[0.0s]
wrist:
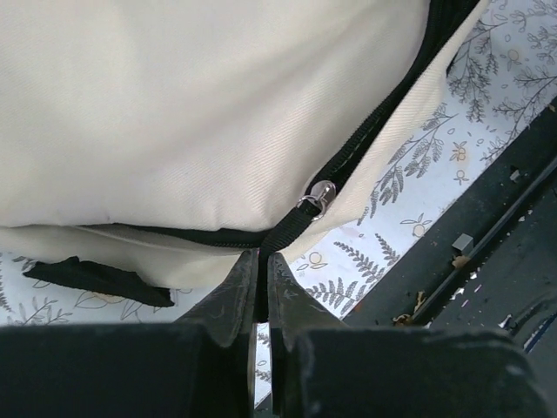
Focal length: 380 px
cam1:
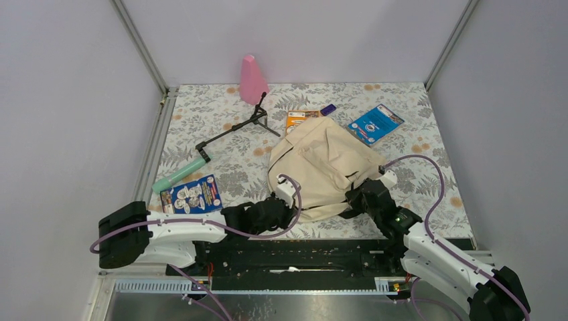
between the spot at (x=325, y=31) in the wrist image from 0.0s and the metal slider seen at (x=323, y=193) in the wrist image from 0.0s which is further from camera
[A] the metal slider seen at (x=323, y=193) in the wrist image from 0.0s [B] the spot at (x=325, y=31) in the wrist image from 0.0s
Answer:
B
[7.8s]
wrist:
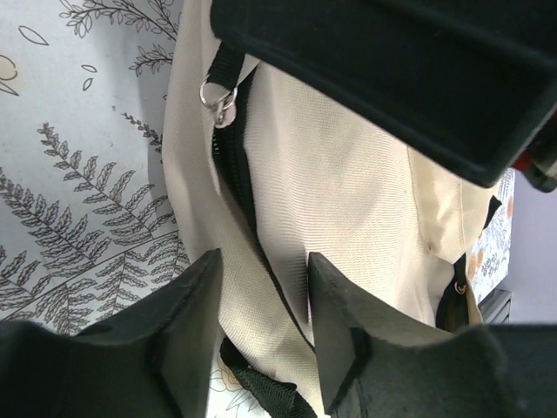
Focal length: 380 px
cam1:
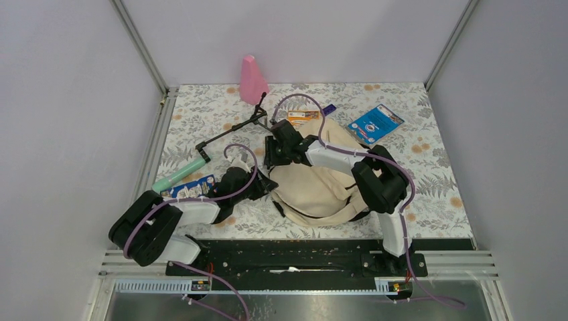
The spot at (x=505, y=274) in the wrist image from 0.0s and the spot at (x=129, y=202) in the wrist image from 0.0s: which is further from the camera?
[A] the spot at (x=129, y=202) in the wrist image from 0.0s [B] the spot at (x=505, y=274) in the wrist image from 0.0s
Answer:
B
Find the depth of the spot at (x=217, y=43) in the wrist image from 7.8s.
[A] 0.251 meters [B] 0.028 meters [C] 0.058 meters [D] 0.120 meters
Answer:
D
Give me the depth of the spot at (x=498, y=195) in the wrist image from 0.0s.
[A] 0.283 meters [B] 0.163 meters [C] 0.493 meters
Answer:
A
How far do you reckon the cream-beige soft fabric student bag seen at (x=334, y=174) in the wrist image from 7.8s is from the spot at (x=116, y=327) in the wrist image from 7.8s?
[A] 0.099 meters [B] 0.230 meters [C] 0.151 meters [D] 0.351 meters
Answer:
C
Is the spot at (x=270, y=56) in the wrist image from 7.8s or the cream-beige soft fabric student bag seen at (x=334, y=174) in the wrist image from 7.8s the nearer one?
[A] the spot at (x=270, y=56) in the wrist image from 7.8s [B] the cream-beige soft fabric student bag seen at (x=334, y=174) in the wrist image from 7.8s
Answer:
A
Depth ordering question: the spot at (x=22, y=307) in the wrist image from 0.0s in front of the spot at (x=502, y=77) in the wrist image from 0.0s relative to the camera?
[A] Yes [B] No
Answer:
A
